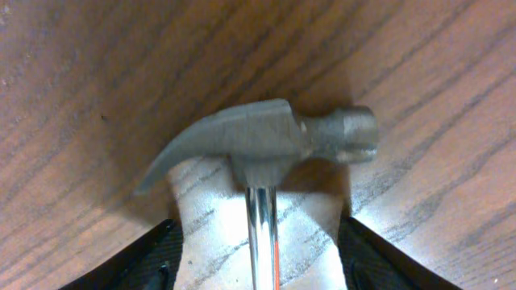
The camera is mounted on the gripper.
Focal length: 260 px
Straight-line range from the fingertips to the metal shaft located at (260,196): 23 millimetres.
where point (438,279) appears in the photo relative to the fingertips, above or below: Below.
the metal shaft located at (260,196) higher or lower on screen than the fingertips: Higher.
